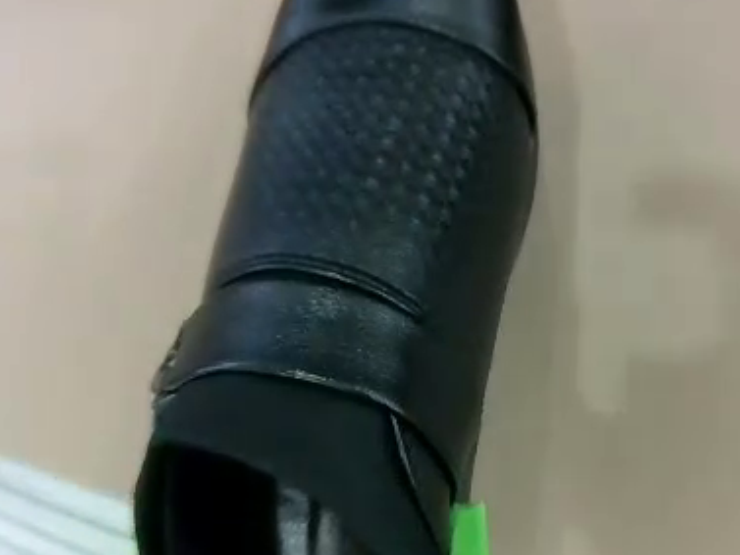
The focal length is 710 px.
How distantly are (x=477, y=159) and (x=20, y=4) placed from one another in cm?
29.6

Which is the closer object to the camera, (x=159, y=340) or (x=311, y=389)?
(x=311, y=389)

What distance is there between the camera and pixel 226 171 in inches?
11.08

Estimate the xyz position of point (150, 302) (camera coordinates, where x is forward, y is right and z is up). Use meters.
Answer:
(0.300, -0.096, -0.010)

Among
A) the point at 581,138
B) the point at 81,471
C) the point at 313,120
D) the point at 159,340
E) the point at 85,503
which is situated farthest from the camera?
the point at 85,503

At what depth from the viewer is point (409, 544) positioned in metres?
0.11

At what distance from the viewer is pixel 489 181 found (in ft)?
0.50

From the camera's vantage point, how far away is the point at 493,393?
0.25m

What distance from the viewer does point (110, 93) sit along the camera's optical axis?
30.2cm

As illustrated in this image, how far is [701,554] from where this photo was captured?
0.22 meters

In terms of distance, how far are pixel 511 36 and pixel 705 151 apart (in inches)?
3.60

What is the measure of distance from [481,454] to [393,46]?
0.15 metres

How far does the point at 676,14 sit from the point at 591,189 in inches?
2.69

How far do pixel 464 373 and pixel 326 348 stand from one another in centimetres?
3.0

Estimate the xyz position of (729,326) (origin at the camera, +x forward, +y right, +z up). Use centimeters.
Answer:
(21.5, 11.9, -1.5)

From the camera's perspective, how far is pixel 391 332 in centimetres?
12.6

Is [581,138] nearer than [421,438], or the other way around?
[421,438]

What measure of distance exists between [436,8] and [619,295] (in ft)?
0.39

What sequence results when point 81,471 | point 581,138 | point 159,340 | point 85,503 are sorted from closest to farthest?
point 581,138 < point 159,340 < point 81,471 < point 85,503

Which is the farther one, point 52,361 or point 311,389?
point 52,361

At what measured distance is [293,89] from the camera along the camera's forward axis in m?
0.16

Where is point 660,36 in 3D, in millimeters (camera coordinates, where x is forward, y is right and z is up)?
(217, 96, 84)

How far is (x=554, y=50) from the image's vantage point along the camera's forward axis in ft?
0.76
